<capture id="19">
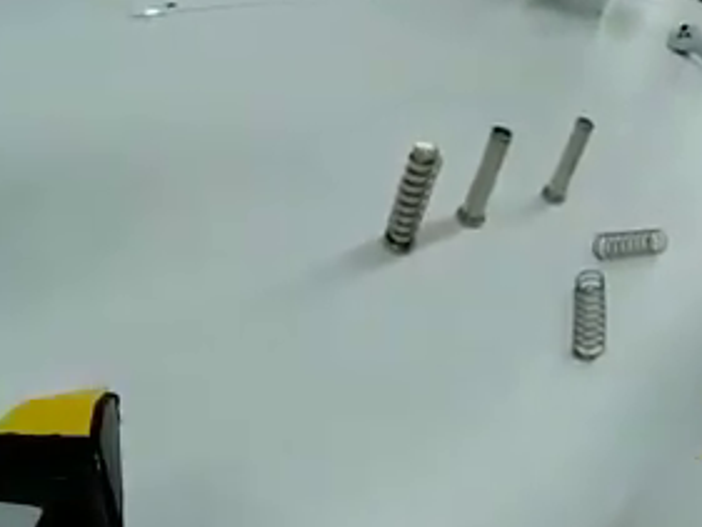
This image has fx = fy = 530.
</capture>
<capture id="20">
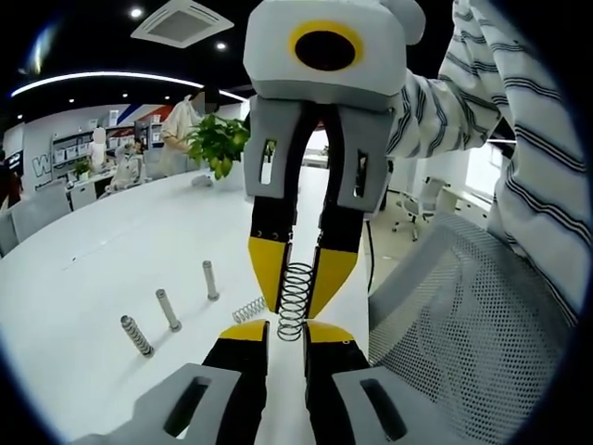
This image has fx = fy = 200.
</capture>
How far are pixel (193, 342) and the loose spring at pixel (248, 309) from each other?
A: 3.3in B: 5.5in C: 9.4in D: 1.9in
A
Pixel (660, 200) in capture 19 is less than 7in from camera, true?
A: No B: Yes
A
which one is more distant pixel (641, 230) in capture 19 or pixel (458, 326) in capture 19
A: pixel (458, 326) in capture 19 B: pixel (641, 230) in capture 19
B
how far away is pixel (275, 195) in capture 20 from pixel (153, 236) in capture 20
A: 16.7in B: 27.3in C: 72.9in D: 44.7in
A
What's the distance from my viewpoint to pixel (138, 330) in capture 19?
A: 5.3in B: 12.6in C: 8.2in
C
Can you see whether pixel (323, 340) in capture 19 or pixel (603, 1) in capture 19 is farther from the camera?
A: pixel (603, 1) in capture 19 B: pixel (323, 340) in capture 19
A
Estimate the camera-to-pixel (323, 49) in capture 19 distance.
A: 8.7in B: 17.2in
B
